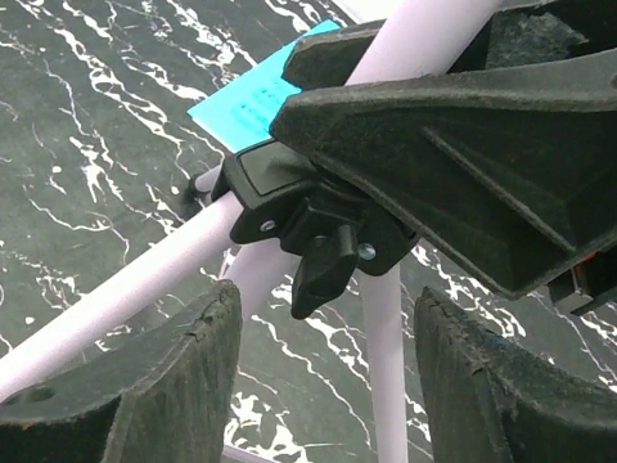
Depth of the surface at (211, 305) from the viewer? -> 123 mm
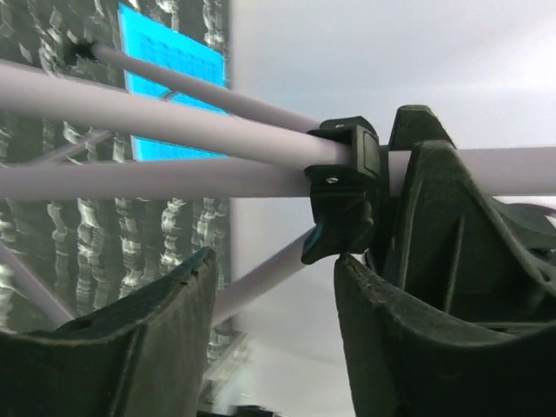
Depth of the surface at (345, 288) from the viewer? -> 129 mm
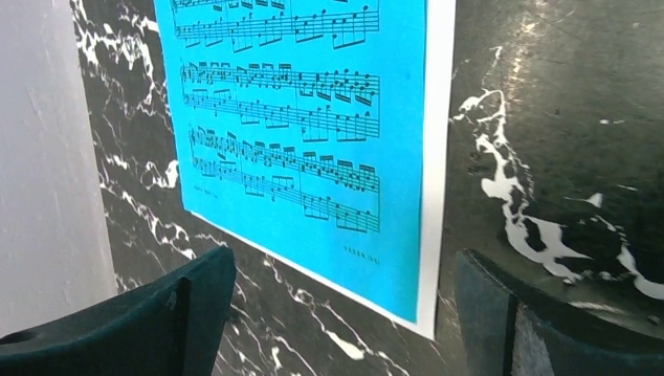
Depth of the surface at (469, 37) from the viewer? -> 142 mm
